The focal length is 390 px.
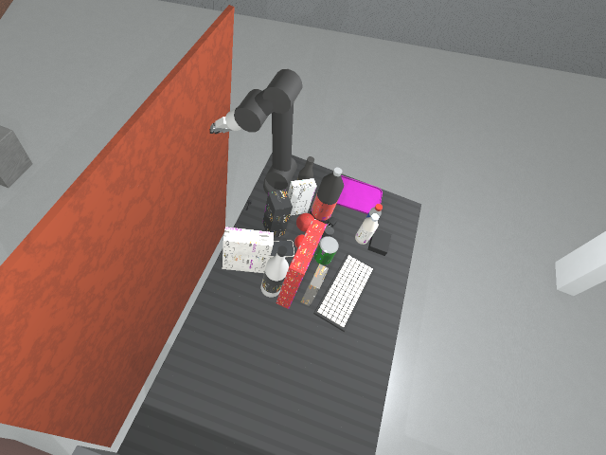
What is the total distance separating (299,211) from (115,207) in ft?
2.526

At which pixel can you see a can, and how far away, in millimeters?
[326,250], 1481 millimeters

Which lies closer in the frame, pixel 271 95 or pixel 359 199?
pixel 271 95

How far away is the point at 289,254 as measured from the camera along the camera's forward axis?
5.114 ft

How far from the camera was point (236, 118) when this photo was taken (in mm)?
1336

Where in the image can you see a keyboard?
(345, 292)

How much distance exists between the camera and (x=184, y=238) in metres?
1.806

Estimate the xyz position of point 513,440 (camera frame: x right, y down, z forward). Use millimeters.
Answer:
(1227, 1238, 2286)

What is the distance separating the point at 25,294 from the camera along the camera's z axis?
84.0cm

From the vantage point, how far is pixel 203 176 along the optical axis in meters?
1.740

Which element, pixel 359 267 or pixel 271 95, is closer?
pixel 271 95

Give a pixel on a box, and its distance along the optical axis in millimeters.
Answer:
(314, 284), 1332 millimeters

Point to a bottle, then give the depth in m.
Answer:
(275, 273), 1.297 m

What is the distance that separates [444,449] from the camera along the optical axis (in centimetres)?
218.9

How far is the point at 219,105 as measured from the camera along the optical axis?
1598 mm

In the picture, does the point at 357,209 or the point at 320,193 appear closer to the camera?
the point at 320,193

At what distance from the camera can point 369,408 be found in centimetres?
132.1

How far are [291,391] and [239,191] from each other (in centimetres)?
178.1

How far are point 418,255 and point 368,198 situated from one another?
122.1 centimetres

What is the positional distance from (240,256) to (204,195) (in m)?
0.603

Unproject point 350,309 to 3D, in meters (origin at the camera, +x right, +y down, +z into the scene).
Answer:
(0.180, 0.308, 1.476)
